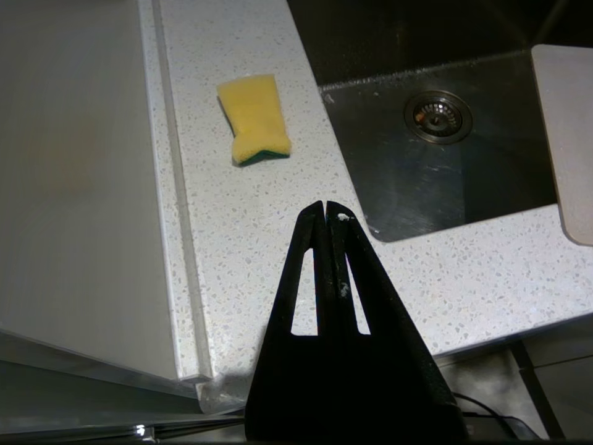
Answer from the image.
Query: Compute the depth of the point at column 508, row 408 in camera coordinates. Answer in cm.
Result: Roughly 104.0 cm
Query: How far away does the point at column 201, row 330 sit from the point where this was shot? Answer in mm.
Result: Roughly 304 mm
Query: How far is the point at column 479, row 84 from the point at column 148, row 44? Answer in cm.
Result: Roughly 58.3 cm
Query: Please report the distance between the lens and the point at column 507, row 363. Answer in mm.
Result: Roughly 1107 mm
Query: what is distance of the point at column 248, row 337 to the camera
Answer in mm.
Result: Roughly 312 mm
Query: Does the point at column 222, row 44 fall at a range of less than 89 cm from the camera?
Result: Yes
